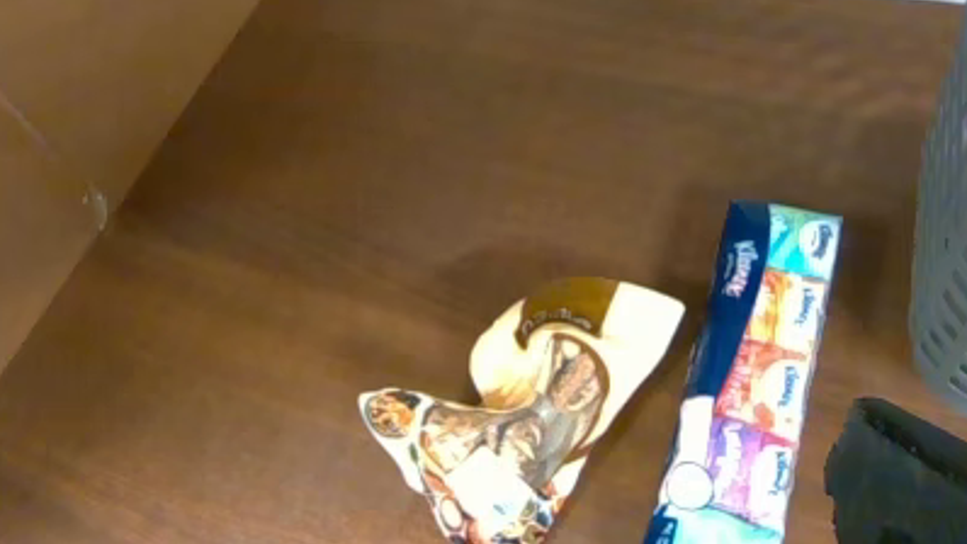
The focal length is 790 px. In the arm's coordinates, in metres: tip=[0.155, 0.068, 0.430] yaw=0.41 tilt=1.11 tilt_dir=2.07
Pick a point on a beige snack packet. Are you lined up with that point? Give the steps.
Beige snack packet: at (567, 353)
Going straight down, the gripper lands: below the image
Error right in the image ≈ 0.018 m
Error up in the image ≈ 0.187 m
Image right, in the arm's axes = (cos(yaw), sin(yaw)) = (cos(0.41), sin(0.41)) = (0.917, 0.399)
Image up, in the arm's axes = (-sin(yaw), cos(yaw)) = (-0.399, 0.917)
Move = error right × image right + error up × image up = 0.018 × (0.917, 0.399) + 0.187 × (-0.399, 0.917) = (-0.058, 0.179) m
Goal = tip + move = (0.155, 0.068) + (-0.058, 0.179) = (0.097, 0.247) m
Distance to move = √((-0.058)² + 0.179²) = 0.188 m
Lined up (within 0.02 m)? 0.188 ≥ 0.02, so no
